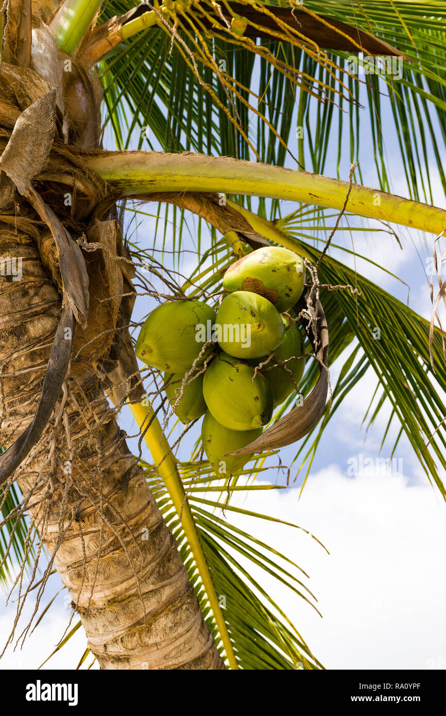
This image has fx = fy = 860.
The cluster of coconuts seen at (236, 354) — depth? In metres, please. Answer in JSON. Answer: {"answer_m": 2.147}
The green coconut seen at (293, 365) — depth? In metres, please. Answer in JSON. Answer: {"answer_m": 2.307}
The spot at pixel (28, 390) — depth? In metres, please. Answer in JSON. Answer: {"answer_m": 2.527}
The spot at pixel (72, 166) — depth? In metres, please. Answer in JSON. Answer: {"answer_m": 2.536}
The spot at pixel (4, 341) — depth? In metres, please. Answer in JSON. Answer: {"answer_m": 2.538}
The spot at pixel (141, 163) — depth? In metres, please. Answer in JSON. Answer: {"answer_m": 2.544}
